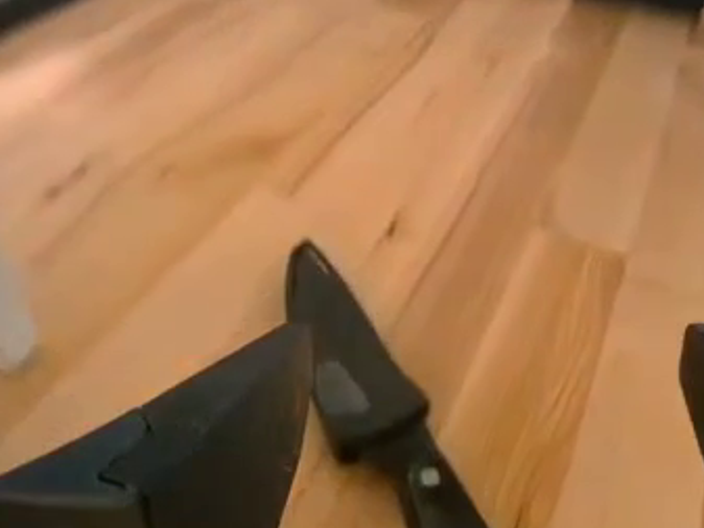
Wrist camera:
proximity winner the black knife at (385, 422) vs the point at (333, 49): the black knife at (385, 422)
distance camera to the point at (172, 84): 40.1 centimeters
the point at (153, 243) z distance from camera: 30.4 centimeters
range the point at (611, 516) to the black knife at (385, 422): 7.6 centimeters
range to the point at (120, 105): 38.6 centimeters
